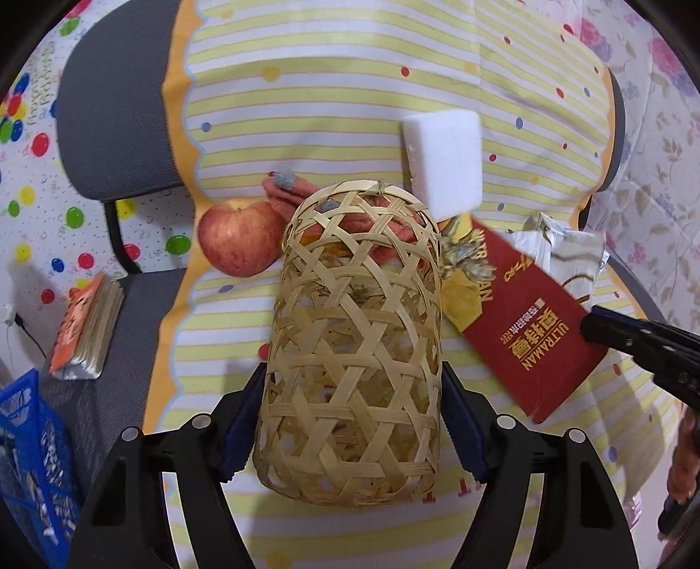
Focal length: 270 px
(1) From this vantage point, how far off is the apple @ column 239, row 239? Report lengths in cm. Number only.
Solution: 20.0
(2) Depth-wise, point column 356, row 307 or point column 519, row 267: which comes first?
Solution: point column 356, row 307
(3) How far back from the lens is point column 551, row 378? Report lengths in cm. Number only.
Solution: 13.6
(4) Does point column 494, row 179 lie beyond 14 centimeters of the camera? Reply YES or NO.
Solution: YES
(5) Find the depth of point column 236, row 325. Report lengths in cm. Number only.
Solution: 19.5
(6) At what distance from the camera does point column 219, row 375 appear? Report lengths in cm. Number only.
Solution: 16.7
